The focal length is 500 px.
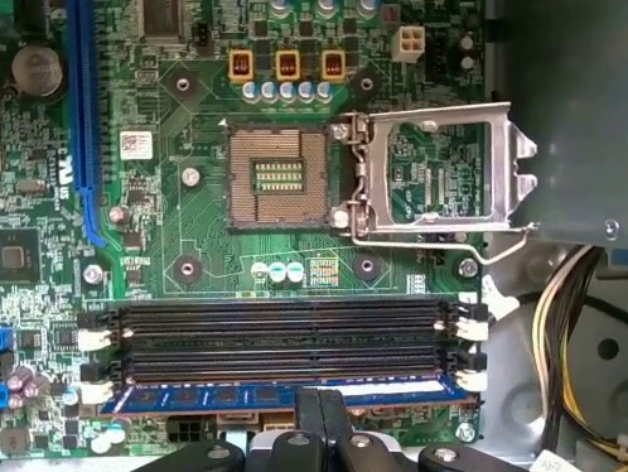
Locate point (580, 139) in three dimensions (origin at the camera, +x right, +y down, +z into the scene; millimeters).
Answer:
(86, -31, 166)

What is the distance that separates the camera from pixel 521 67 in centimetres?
20.3

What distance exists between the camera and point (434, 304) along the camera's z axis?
21.0 cm

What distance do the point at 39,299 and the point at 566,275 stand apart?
0.22 metres

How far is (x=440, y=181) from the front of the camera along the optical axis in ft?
0.70

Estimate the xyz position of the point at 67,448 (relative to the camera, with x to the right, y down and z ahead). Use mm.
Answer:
(-106, 91, 203)

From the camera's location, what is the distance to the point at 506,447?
23.3 cm

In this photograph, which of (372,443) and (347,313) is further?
(347,313)

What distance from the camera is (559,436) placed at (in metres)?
0.23

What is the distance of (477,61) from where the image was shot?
21.2cm

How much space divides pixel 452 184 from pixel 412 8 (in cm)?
7.4

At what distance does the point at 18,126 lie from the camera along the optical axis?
19.6cm

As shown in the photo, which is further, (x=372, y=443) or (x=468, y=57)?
(x=468, y=57)

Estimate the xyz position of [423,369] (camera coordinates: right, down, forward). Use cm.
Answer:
(4.6, 5.6, 21.1)

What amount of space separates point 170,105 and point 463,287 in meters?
0.14

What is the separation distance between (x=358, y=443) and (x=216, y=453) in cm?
3.4

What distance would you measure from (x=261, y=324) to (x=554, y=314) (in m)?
0.13

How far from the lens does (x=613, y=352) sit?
236 millimetres

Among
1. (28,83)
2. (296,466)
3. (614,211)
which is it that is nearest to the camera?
(296,466)

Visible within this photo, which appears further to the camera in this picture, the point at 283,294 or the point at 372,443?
the point at 283,294

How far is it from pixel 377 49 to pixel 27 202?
0.516 ft

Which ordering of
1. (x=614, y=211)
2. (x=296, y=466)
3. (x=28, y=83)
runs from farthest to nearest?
(x=28, y=83) → (x=614, y=211) → (x=296, y=466)

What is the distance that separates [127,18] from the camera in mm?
198
